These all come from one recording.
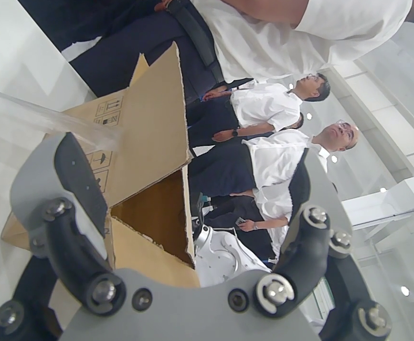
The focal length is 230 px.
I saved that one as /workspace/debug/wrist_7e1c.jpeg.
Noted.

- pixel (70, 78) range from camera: 46.6 cm
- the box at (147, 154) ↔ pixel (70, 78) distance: 37.5 cm
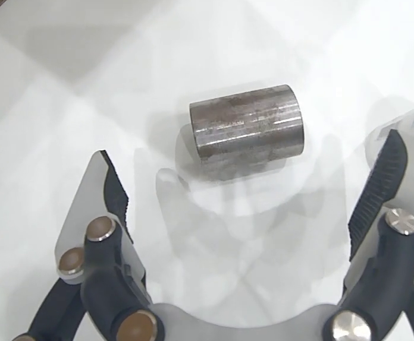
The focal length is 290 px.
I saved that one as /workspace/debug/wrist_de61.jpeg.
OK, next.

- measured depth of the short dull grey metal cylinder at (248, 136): 10.9 cm
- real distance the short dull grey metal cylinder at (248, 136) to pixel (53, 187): 11.9 cm
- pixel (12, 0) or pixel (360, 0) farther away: Pixel (12, 0)
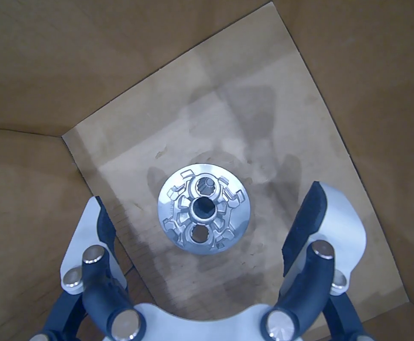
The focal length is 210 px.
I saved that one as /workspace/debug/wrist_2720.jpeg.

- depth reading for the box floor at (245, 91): 16.5 cm
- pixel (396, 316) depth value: 15.7 cm
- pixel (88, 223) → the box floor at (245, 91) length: 14.0 cm
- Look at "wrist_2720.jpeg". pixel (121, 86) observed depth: 16.7 cm
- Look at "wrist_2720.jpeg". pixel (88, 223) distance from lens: 9.7 cm
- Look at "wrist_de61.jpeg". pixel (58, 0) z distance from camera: 17.7 cm
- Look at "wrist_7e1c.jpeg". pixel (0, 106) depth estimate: 29.7 cm
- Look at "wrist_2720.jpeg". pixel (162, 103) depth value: 17.4 cm
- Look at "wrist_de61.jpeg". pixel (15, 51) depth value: 17.9 cm
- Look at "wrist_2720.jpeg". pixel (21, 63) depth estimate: 10.4 cm
